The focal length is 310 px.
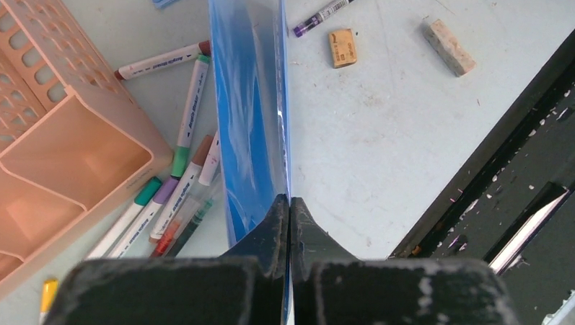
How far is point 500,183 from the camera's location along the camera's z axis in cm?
28.3

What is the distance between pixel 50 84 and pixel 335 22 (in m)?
0.301

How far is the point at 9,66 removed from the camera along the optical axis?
1.073 ft

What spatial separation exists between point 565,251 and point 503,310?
13.49 inches

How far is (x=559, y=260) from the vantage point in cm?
27.4

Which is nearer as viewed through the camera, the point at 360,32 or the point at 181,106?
the point at 360,32

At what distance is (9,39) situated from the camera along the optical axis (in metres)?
0.334

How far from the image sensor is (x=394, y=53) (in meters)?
0.296

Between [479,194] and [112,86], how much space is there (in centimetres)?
36.6

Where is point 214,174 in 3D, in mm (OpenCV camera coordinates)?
(-72, 12, 310)

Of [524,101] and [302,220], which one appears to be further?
[524,101]

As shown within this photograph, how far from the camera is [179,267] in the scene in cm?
3.4

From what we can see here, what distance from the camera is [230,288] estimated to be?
3.3cm

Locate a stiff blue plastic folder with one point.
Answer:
[251,99]

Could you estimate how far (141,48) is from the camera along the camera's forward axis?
0.324m

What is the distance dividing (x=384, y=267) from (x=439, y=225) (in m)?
0.297

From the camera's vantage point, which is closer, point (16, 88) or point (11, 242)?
point (11, 242)

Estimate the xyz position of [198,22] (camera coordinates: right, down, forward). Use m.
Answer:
(-0.090, -0.142, 0.317)
